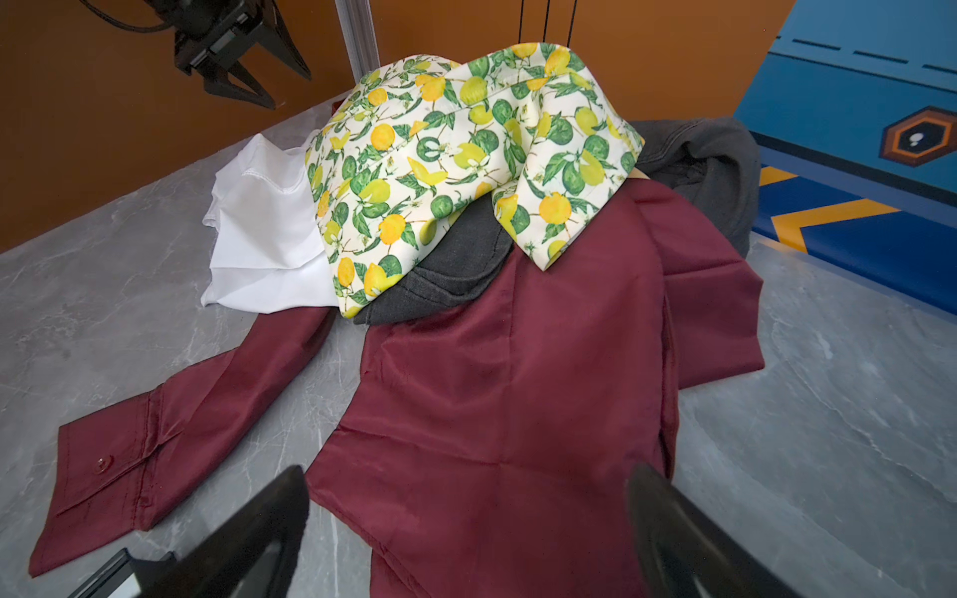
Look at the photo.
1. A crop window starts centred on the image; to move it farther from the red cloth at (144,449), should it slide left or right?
Right.
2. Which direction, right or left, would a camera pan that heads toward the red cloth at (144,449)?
Left.
